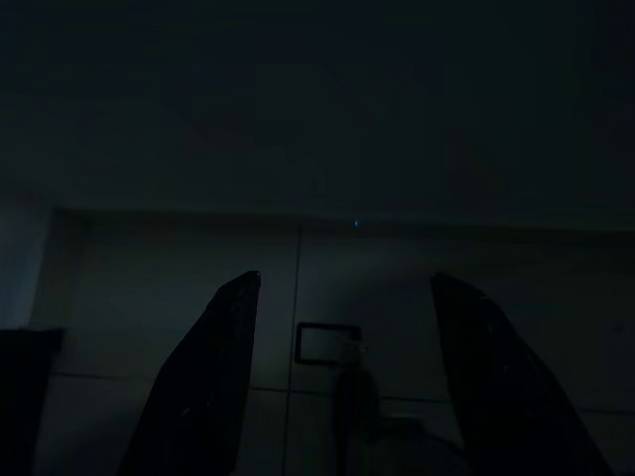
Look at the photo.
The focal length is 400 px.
Query: What's the depth to the surface at (274, 371)?
Result: roughly 62.7 cm
Query: In this picture, how far from the camera is the surface at (15, 257)?
Result: roughly 57.9 cm
Query: Could you estimate how far the surface at (44, 416) is from the camera?
Result: roughly 63.0 cm
Query: what is distance of the surface at (48, 275) to the camera
Result: roughly 61.7 cm
Query: Tell me if the surface at (278, 434) is beyond 40 cm from the camera.
Result: yes
